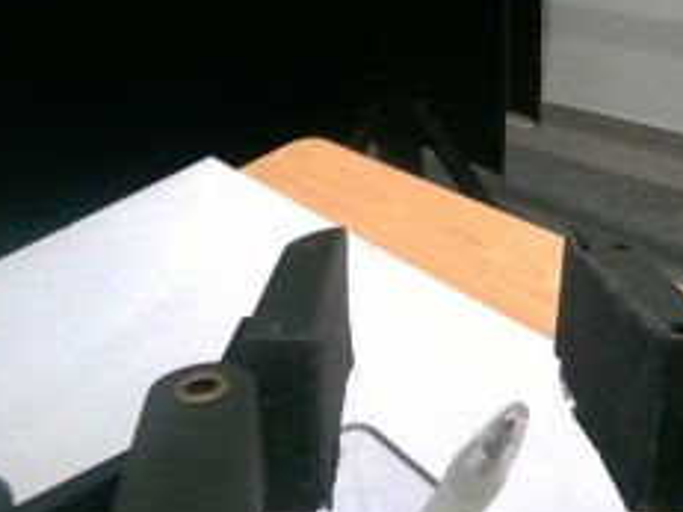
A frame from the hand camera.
i need the depth for pixel 78,48
[a] 0.23 m
[b] 0.87 m
[c] 0.36 m
[d] 0.56 m
-> b
what is distance between pixel 648,99 and the white pen at 450,504
[a] 0.99 m
[b] 1.68 m
[c] 2.86 m
-> b
Find the depth of pixel 604,28.
[a] 5.11 m
[b] 3.44 m
[c] 1.55 m
[d] 2.31 m
-> c
Tell me whether pixel 196,187 is closer to the camera than the white pen at 450,504.
[a] No
[b] Yes
-> a
the camera and pixel 211,315 more than 0.2 m apart?
[a] No
[b] Yes
-> b
